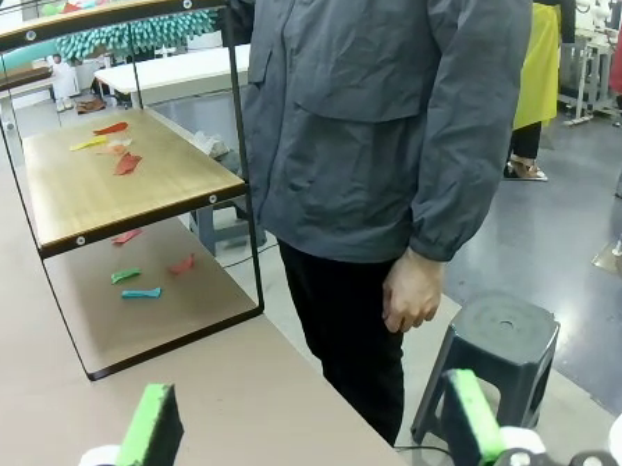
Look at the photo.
Query: what's the real distance pixel [500, 294] to pixel [155, 123]
Result: 0.997 m
Query: How far into the scene is pixel [155, 123], counting from the camera?
Result: 0.684 m
Query: Which lies at a shorter distance from the camera: pixel [311, 259] or pixel [535, 214]?
Result: pixel [311, 259]
Query: Find the distance between pixel [455, 199] and pixel [252, 99].
Result: 0.362 m
Query: Pixel [500, 294] nearer to the lens than pixel [489, 114]? True or false?
Result: false
Query: Checking: how far is pixel [455, 199] from my camera right now?
Result: 0.594 m
Query: camera to pixel [252, 99] distance pls
Result: 0.769 m
